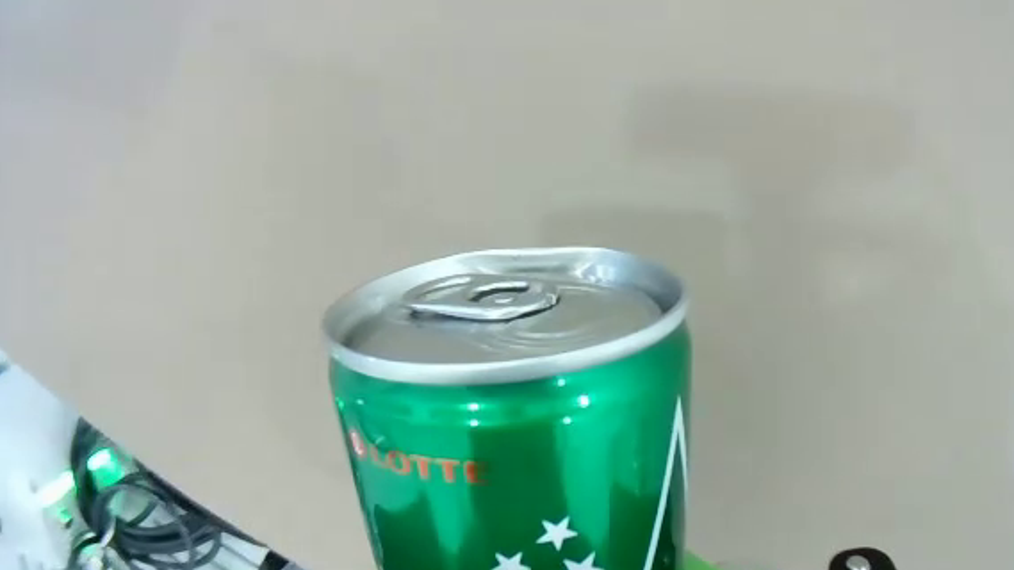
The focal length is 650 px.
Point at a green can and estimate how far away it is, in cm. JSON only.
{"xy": [510, 385], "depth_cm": 7.9}
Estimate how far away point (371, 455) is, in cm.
9.0
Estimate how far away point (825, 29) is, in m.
0.158
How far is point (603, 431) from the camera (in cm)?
8.4
